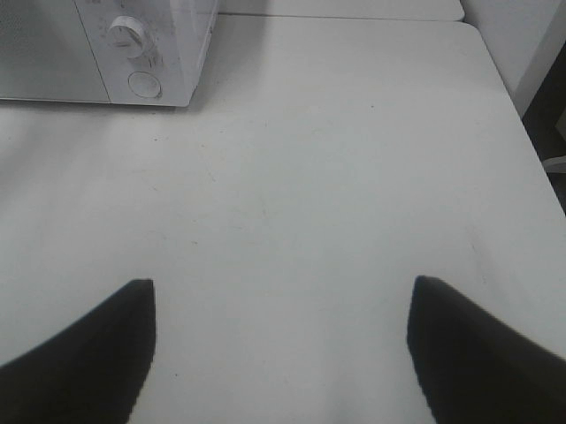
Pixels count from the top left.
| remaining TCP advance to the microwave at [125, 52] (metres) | 0.37 |
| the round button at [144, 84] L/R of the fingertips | left |
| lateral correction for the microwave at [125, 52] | left |
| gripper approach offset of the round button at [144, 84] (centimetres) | 41 |
